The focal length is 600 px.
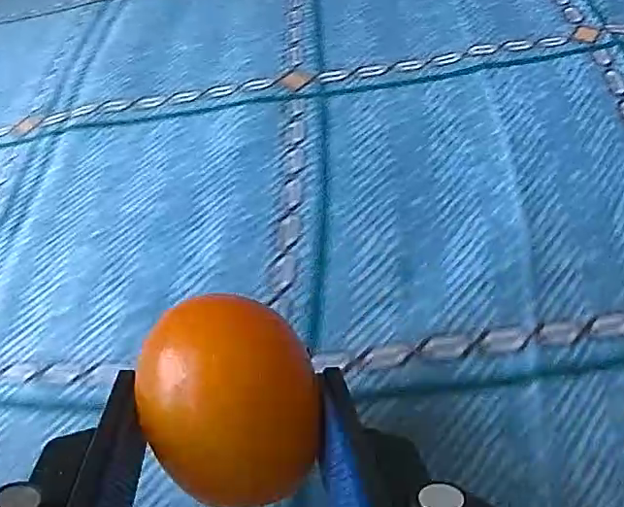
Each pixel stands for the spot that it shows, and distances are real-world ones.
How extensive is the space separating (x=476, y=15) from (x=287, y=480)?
0.22 m

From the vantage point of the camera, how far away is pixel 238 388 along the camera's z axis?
3.92 inches

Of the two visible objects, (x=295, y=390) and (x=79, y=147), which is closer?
(x=295, y=390)

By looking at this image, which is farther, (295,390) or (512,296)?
(512,296)

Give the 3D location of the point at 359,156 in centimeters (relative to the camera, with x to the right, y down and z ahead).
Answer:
(1.7, -3.3, 20.5)

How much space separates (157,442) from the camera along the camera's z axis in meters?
0.10

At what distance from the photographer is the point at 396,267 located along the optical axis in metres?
0.17

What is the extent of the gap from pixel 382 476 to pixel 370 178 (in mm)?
124

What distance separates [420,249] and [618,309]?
6.1 centimetres

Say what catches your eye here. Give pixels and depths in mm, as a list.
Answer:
- orange (227, 401): 99 mm

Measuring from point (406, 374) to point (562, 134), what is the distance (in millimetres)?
104

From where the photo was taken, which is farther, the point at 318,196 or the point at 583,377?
the point at 318,196

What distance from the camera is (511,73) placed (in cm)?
21.8

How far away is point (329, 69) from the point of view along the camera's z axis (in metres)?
0.24

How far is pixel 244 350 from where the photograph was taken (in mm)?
103

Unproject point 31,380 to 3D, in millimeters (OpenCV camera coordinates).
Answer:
(-84, 39, 165)

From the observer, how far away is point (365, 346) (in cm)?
15.8

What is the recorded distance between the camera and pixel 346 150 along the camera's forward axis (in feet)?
0.68
